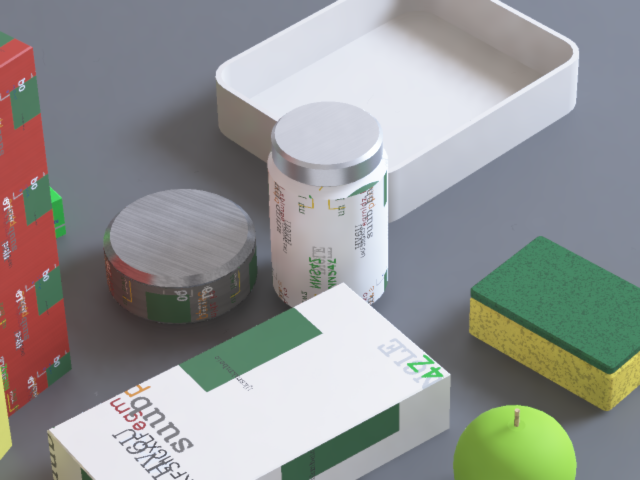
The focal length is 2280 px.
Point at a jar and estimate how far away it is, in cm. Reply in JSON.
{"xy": [328, 202], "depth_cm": 120.6}
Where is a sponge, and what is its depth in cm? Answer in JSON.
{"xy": [562, 321], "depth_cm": 120.9}
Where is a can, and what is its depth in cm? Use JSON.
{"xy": [180, 256], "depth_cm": 125.4}
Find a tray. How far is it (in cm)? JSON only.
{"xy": [412, 80], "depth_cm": 143.2}
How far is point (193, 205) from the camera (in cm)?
128.9
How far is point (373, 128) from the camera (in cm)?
121.9
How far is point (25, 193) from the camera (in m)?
1.143
